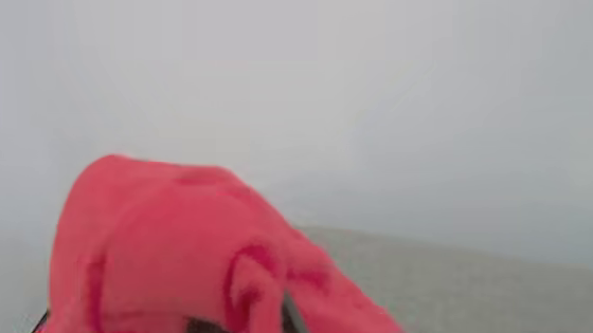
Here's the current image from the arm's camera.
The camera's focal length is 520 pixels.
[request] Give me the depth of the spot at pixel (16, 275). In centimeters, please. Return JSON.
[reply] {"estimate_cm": 68.3}
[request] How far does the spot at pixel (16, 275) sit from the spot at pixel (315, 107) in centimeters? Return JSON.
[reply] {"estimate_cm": 49.2}
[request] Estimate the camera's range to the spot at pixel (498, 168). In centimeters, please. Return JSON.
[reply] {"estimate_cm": 48.5}
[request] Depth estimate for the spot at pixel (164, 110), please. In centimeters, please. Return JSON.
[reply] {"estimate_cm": 56.6}
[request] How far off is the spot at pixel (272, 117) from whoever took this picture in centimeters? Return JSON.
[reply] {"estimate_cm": 52.6}
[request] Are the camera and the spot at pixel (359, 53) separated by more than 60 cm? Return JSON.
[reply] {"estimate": false}
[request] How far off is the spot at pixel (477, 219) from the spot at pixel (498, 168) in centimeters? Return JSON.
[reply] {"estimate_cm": 6.4}
